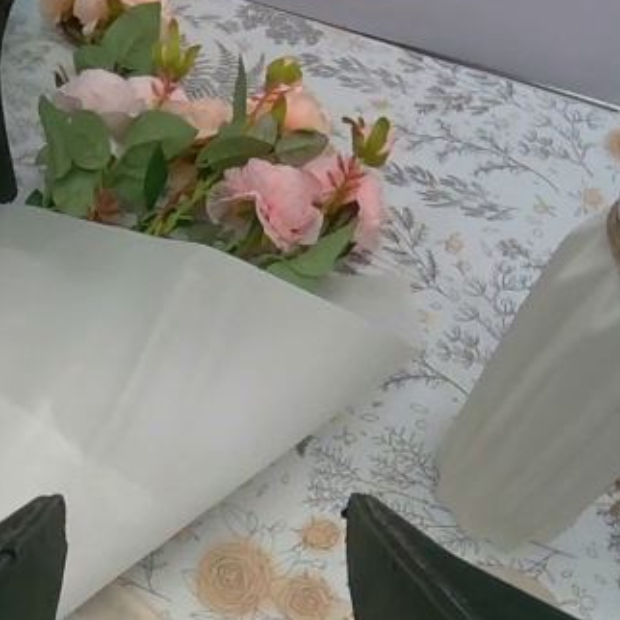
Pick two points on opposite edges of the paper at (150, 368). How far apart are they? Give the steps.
Real size ≈ 18.1 cm
Endpoints: (107, 585), (176, 241)
Size in pixels = √((176 - 107)² + (585 - 241)²) = 351 px
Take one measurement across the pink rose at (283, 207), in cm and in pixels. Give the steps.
Real size ≈ 6.8 cm
Endpoints: (224, 180), (322, 225)
Size in pixels = √((322 - 224)² + (225 - 180)²) = 108 px
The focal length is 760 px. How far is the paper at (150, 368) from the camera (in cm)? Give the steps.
Depth = focal length · real size / size in pixels = 760 · 18.1 / 351 = 39.2 cm
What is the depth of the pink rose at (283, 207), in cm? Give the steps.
Depth = focal length · real size / size in pixels = 760 · 6.8 / 108 = 47.9 cm
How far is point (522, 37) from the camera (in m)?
0.603
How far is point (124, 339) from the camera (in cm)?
38.8
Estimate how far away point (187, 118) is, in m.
0.510
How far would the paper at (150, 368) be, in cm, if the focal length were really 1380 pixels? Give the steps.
Depth = focal length · real size / size in pixels = 1380 · 18.1 / 351 = 71.2 cm
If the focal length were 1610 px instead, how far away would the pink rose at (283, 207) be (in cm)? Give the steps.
Depth = focal length · real size / size in pixels = 1610 · 6.8 / 108 = 101.4 cm
